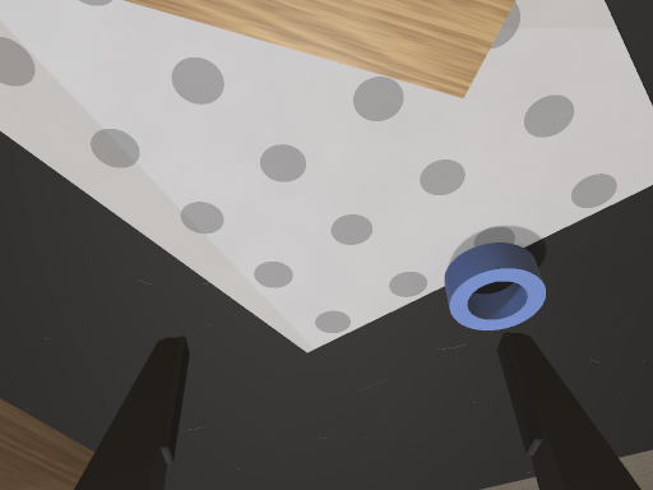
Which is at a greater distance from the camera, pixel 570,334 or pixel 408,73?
Pixel 570,334 is more distant.

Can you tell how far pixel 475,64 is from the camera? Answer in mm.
Roughly 187 mm.

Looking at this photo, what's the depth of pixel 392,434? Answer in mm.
The camera is 460 mm from pixel 392,434.

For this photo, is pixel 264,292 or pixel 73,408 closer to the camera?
Pixel 264,292 is closer.

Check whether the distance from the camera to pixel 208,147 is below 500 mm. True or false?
True

